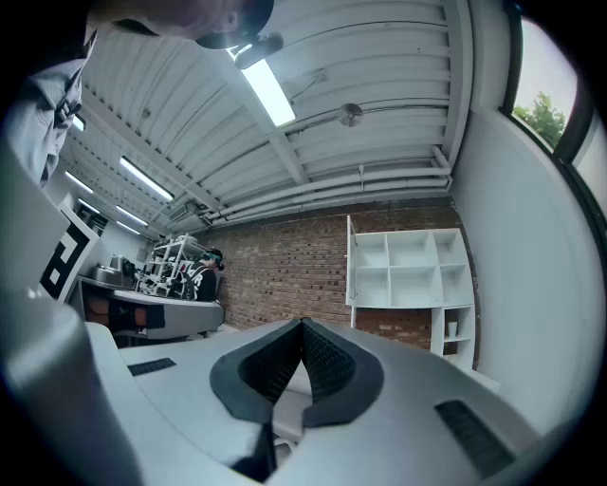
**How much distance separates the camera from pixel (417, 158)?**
1.36 m

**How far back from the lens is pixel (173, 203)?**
2.77 m

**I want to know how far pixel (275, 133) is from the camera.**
1.23 m

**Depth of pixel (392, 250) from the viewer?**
1.34 m

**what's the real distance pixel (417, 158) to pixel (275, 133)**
1.75 m

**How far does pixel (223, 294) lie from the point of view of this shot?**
2.08 m

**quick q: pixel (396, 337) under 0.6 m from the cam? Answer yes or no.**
no

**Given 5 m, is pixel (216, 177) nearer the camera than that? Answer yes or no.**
yes

